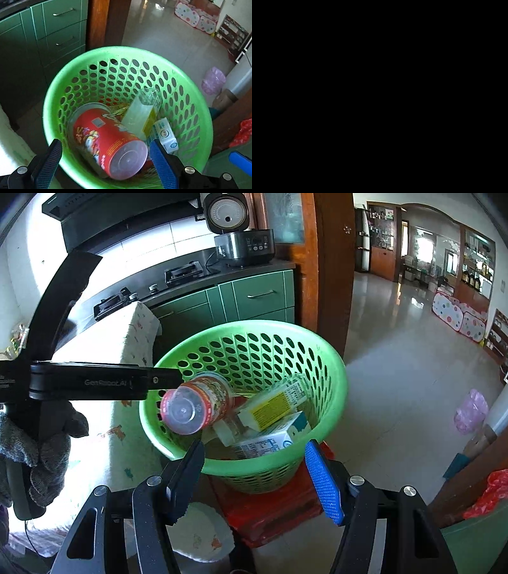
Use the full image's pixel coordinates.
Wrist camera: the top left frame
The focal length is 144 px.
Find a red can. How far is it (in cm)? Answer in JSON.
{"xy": [109, 139], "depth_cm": 15.7}
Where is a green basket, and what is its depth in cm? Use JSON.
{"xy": [59, 98], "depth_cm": 20.0}
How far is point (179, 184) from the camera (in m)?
0.064
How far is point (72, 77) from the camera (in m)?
0.230
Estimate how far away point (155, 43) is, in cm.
173.1
